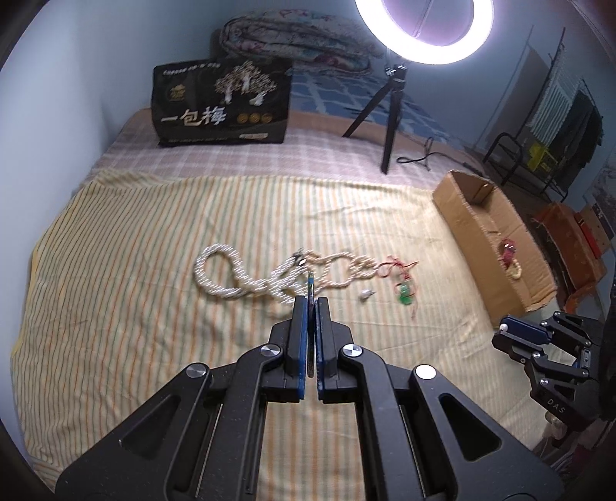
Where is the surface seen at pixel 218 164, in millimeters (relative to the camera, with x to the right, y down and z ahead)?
(-136, -119, 326)

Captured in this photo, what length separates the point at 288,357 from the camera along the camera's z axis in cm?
7.4

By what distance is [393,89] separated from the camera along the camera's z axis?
13.06 inches

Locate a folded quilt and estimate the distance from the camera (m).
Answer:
(293,39), 0.749 m

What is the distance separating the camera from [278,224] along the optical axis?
0.907 feet

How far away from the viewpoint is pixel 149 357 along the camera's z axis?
0.157m

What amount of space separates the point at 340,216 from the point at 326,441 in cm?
25.7

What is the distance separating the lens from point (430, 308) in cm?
24.4

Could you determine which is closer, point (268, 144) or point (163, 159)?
point (163, 159)

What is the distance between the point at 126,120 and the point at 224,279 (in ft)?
1.507

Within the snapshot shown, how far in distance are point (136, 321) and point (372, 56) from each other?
4.082ft

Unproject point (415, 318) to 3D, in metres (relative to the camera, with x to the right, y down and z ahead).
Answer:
(0.117, 0.083, 0.233)

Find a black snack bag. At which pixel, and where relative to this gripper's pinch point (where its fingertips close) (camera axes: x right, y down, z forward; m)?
[223, 102], offset (-0.137, -0.262, 0.188)

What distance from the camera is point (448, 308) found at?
9.74 inches

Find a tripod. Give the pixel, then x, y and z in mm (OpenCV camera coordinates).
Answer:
[393, 116], at (150, -224, 358)

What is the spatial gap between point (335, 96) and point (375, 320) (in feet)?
2.423

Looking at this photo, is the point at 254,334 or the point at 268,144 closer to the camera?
the point at 254,334

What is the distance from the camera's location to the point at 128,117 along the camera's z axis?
35.8 centimetres

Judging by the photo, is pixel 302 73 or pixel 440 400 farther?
pixel 302 73

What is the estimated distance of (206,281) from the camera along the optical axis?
0.210 m
